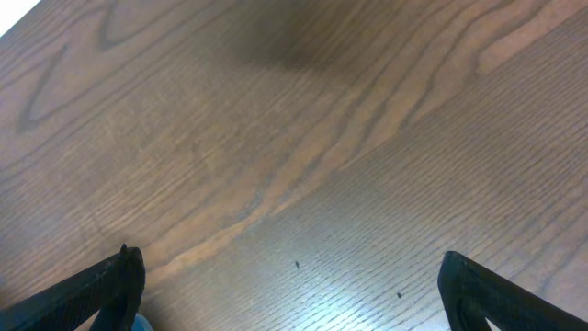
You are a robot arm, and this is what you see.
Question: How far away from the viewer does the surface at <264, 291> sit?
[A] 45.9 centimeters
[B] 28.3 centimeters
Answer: B

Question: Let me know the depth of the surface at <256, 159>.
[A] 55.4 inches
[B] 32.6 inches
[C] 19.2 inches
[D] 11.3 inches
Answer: D

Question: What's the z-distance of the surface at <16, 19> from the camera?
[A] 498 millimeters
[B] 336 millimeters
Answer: B

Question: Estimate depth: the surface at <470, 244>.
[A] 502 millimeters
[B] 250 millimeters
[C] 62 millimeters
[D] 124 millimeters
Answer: B

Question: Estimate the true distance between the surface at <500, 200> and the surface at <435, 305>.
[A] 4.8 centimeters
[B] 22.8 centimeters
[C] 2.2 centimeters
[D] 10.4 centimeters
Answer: D

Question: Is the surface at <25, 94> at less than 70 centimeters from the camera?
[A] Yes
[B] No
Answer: A

